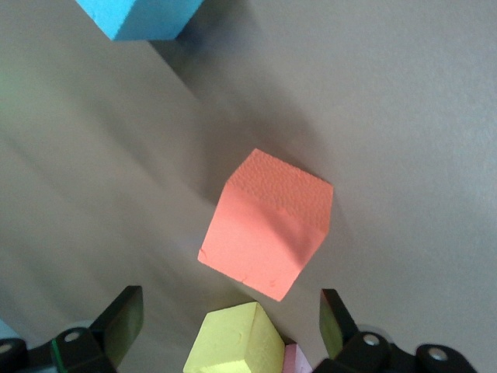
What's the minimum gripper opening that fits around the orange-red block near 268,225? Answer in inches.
~2.3in
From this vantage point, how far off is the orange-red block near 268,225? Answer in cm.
~16.3cm
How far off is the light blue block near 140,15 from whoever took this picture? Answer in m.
~0.142m
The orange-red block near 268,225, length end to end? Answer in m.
~0.083m
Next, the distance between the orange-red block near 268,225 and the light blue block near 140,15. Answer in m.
~0.121m
